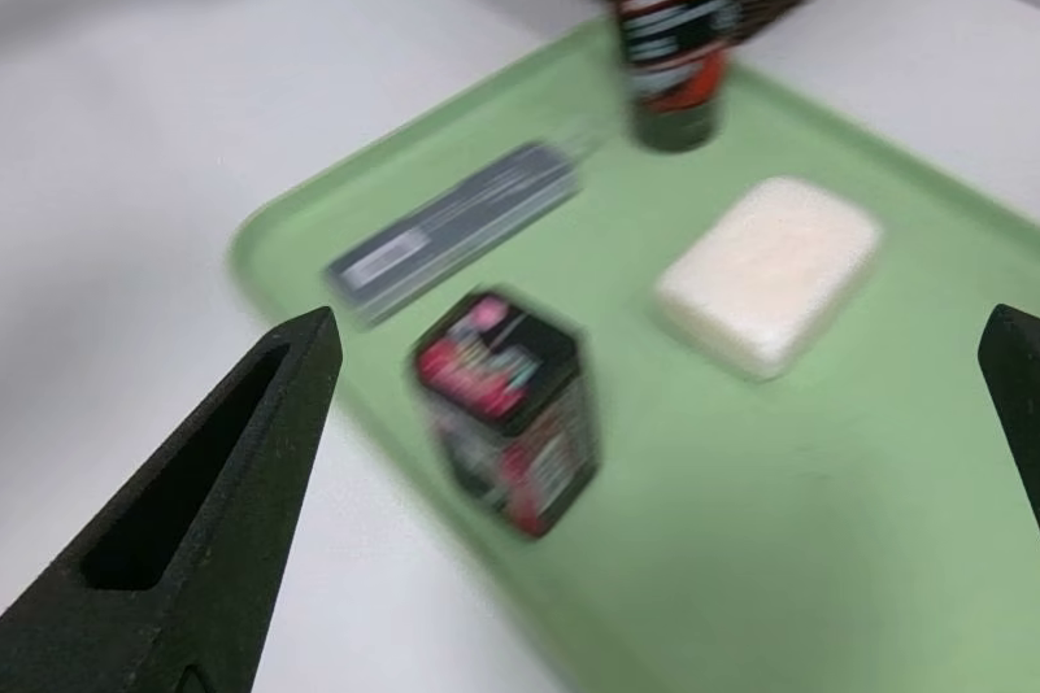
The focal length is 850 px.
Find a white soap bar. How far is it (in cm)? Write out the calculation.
Pixel: (767, 273)
Endpoints: (698, 349), (842, 197)
Span in pixels = √((842 - 698)² + (349 - 197)²) = 209 px
Actual span ≈ 8.9 cm
Distance = focal length × actual span / span in pixels = 850 × 8.9 / 209 = 36.2 cm
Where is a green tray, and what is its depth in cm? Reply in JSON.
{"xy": [865, 482], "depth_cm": 31.0}
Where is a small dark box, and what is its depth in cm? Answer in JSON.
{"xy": [507, 410], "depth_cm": 24.1}
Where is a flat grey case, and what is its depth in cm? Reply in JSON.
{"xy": [455, 229], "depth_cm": 38.1}
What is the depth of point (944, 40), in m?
0.490
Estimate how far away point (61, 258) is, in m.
0.400
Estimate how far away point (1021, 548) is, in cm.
29.1
